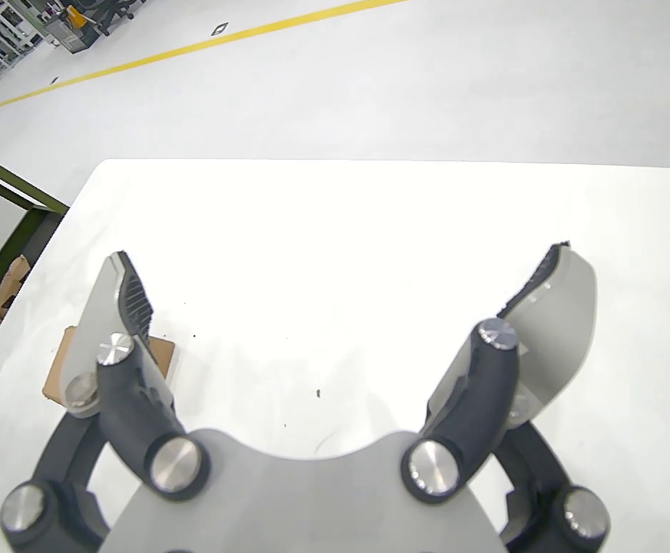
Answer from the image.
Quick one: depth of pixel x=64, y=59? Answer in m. 3.41 meters
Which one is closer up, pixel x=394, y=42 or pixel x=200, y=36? pixel x=394, y=42
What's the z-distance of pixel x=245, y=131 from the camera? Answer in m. 1.56 meters
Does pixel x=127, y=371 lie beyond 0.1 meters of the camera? no
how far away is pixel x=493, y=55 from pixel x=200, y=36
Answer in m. 2.10 meters
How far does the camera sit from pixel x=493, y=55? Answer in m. 1.15 meters
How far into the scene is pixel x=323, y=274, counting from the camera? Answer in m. 0.37 meters
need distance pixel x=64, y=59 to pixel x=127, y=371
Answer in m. 5.21 meters
